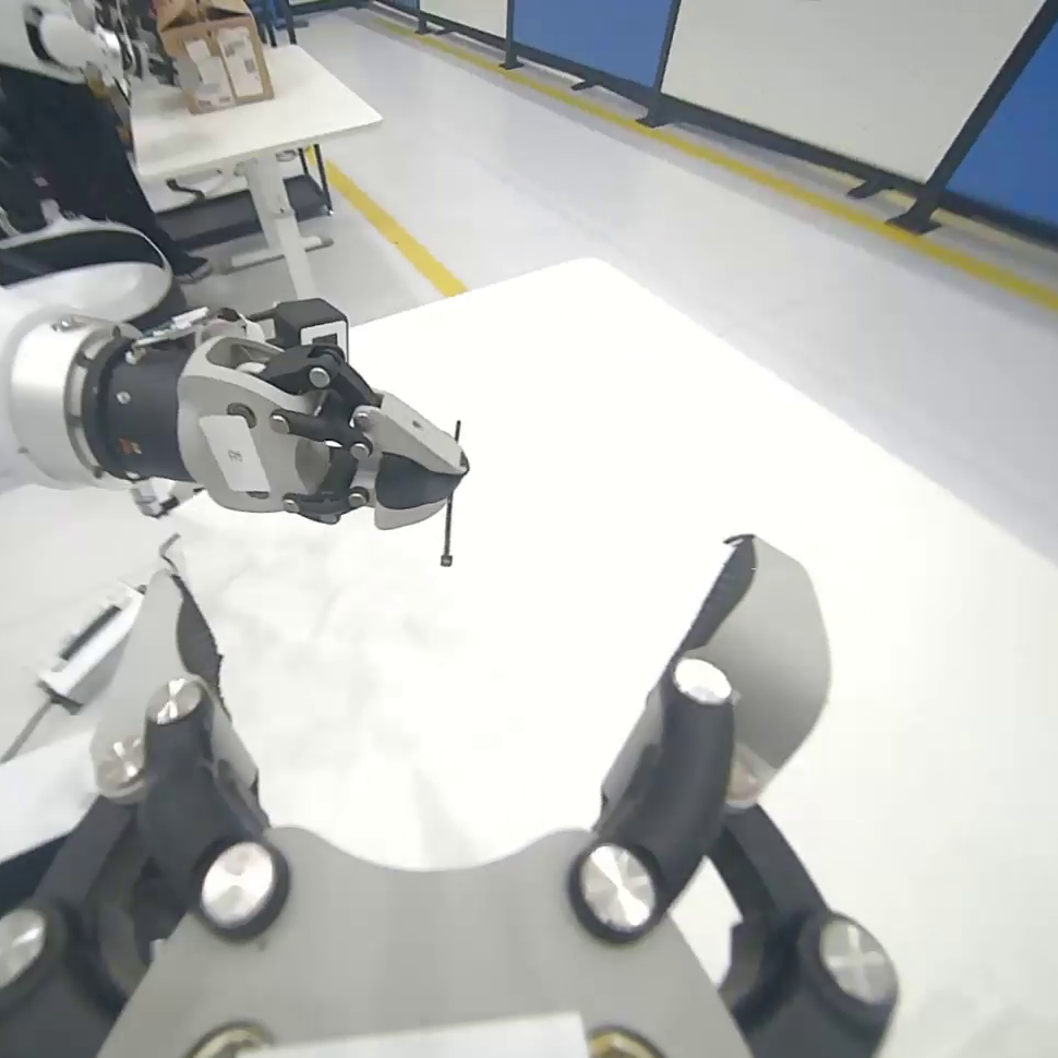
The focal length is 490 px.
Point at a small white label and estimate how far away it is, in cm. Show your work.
Location: (226, 433)
Edge pixels: (220, 416), (250, 491)
Size in pixels = sqrt((250 - 220)^2 + (491 - 416)^2) = 81 px
Physical size: about 3.6 cm
Depth = focal length * physical size / size in pixels = 490 * 3.6 / 81 = 21.8 cm
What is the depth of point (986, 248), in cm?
153.3
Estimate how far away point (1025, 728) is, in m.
0.297
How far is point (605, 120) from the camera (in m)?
2.272
